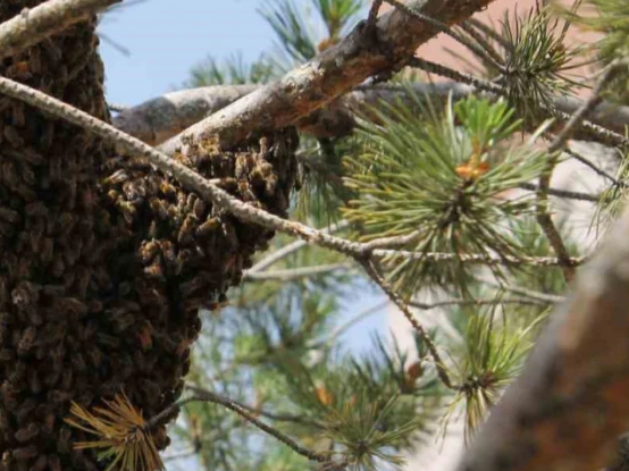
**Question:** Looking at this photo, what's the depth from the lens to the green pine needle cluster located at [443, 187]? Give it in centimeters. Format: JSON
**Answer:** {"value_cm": 108.3}

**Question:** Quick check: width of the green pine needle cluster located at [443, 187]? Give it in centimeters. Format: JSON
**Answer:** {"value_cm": 11.0}

